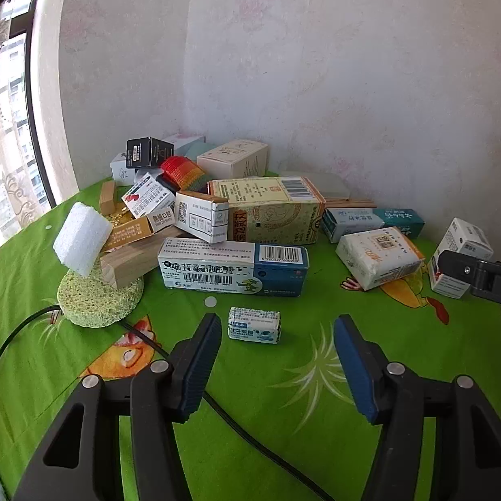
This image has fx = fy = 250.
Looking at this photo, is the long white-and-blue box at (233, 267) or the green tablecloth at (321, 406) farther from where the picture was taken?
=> long white-and-blue box
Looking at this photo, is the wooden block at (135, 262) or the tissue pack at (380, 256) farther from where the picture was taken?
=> tissue pack
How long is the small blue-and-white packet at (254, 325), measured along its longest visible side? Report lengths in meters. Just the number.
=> 0.034
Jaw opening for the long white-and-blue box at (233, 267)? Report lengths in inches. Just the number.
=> 1.6
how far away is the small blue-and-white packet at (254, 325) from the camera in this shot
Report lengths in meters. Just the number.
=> 0.153
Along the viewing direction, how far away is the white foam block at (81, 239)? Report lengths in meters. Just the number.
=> 0.143
